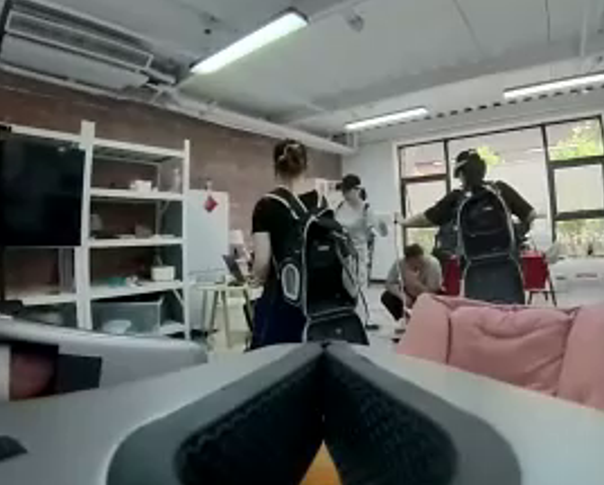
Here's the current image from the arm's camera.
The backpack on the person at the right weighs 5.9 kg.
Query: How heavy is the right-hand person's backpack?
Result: 5.9 kg
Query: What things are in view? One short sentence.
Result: There are people, backpacks, white shelves, a dark screen, a pink cushioned seat, windows and ceiling lights.
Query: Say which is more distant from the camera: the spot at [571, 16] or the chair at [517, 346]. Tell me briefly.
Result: The spot at [571, 16] is more distant.
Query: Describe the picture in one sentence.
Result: Several people, two of them wearing large dark backpacks, are in a bright room with a brick wall, white shelving and big windows, seen past dark gripper fingers.
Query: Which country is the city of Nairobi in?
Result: Kenya
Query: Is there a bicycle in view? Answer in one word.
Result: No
